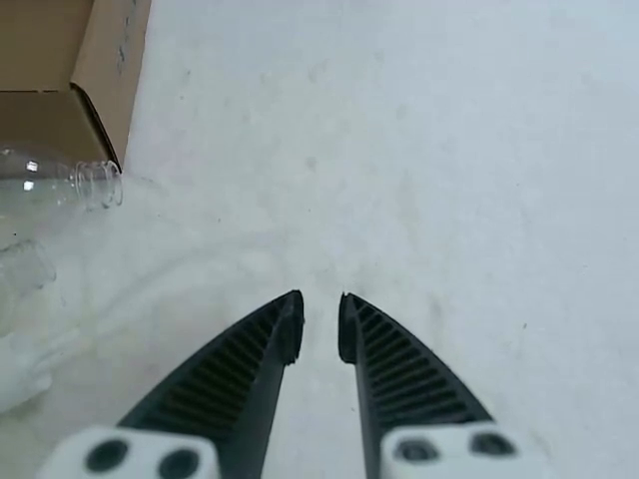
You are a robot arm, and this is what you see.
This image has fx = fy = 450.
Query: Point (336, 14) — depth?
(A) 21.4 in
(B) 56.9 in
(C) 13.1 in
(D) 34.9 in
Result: (C)
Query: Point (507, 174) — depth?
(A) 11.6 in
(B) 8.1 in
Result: (A)
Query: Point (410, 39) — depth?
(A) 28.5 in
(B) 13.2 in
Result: (B)
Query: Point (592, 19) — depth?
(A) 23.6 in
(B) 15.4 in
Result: (B)
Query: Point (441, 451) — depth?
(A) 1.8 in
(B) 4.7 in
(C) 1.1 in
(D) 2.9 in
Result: (D)
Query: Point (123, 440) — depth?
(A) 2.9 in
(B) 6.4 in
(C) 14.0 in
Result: (A)
